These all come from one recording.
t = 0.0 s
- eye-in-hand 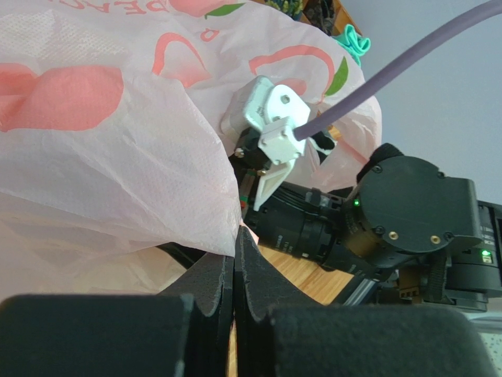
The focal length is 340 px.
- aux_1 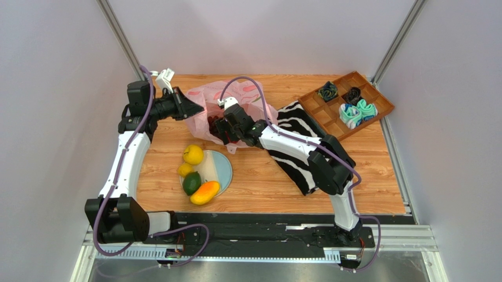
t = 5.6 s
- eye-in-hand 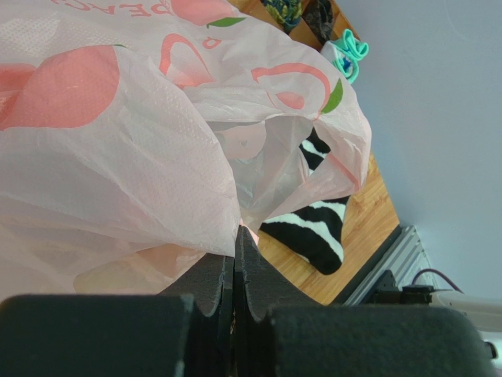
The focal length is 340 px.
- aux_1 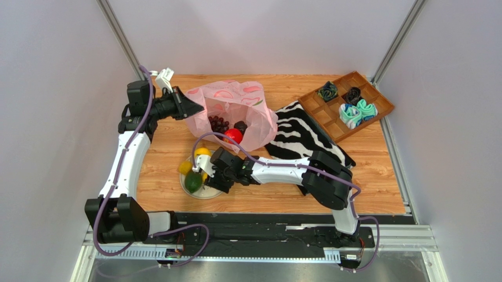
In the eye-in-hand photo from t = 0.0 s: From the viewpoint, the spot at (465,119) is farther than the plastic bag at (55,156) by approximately 25.3 inches.
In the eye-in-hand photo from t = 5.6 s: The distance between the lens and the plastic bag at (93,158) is 4.1 inches.
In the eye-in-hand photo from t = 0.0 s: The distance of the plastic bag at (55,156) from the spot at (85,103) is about 0.9 inches.
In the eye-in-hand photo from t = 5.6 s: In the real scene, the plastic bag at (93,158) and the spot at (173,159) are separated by 1.0 inches, point to point.
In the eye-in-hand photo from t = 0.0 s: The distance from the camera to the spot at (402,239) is 7.3 inches.
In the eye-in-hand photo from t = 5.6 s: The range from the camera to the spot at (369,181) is 32.0 inches.
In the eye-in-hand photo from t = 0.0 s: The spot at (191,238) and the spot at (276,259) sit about 17.3 inches from each other.
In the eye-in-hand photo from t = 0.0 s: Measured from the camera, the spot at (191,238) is 4.6 inches away.
